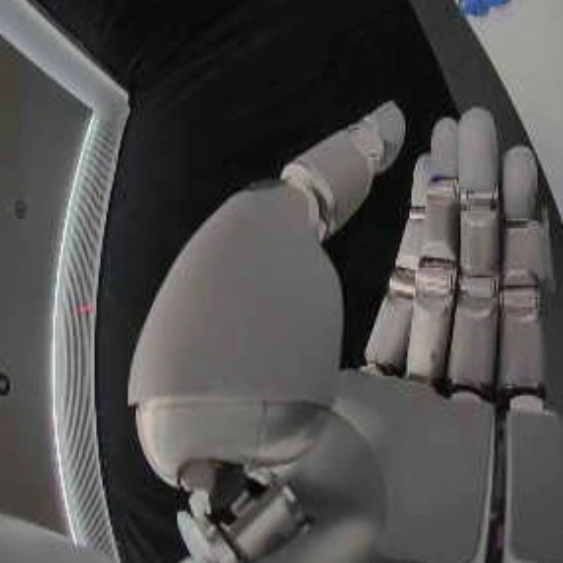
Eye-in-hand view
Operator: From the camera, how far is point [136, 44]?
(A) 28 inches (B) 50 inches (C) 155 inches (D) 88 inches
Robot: B
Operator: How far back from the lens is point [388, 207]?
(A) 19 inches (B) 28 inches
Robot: B
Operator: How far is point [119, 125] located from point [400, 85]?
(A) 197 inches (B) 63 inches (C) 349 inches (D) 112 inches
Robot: B
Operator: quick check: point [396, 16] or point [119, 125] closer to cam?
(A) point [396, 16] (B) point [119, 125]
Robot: A
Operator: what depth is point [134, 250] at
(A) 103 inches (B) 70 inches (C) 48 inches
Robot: C
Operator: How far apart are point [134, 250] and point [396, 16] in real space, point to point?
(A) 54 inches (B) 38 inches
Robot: A
